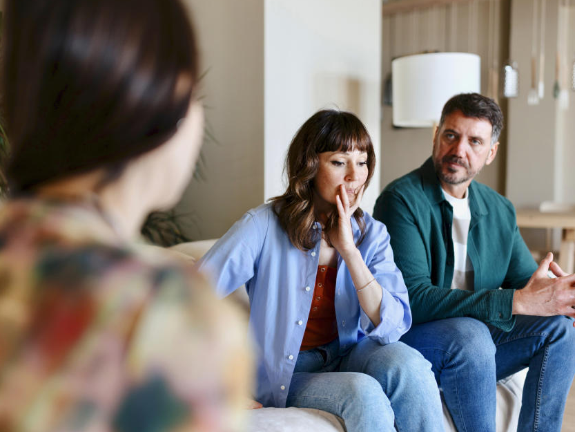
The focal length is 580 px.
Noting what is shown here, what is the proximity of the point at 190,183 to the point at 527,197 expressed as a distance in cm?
367

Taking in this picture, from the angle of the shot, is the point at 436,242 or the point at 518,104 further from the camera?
the point at 518,104

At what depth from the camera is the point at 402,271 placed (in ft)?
6.20

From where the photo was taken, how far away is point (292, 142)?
1718mm

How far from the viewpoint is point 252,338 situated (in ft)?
5.28

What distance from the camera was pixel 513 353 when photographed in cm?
188

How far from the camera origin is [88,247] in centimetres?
39

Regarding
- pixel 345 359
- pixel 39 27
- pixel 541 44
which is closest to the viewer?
pixel 39 27

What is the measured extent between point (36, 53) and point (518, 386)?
1980mm

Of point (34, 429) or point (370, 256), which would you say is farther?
point (370, 256)

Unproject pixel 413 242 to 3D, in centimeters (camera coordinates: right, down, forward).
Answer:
(41, 9, 190)

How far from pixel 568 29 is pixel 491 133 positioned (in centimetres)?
387

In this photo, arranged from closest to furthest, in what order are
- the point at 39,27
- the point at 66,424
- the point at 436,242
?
the point at 66,424
the point at 39,27
the point at 436,242

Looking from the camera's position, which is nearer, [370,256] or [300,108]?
[370,256]

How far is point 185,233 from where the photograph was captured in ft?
8.94

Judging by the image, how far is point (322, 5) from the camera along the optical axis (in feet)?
8.94

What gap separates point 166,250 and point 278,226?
0.44 m

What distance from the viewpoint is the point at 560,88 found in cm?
402

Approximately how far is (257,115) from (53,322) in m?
2.12

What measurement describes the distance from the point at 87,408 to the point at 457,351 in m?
1.45

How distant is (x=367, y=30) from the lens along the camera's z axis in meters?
3.09

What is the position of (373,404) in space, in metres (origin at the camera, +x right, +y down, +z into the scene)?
(0.20, 0.44, 1.36)

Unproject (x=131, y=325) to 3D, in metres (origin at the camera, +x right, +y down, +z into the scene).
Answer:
(-0.10, 0.07, 0.36)
